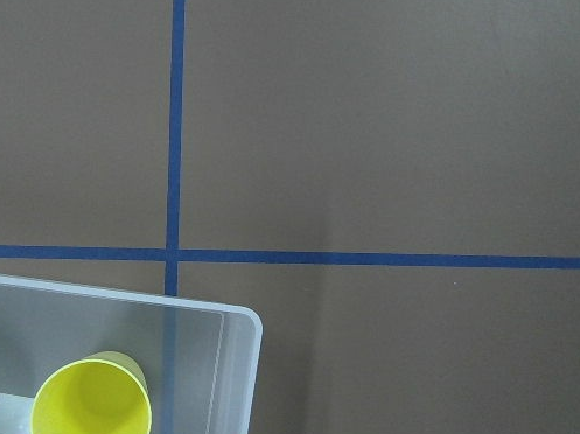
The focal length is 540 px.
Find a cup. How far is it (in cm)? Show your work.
Pixel: (91, 414)
Opposite edges: (32, 433), (150, 403)
Apparent span = √((150 − 32)² + (433 − 403)²) = 122 px
True span ≈ 8.9 cm
Depth = focal length × true span / apparent span = 540 × 8.9 / 122 = 39.4 cm
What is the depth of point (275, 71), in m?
0.457
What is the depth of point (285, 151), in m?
0.453
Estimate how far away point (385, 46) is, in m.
0.466
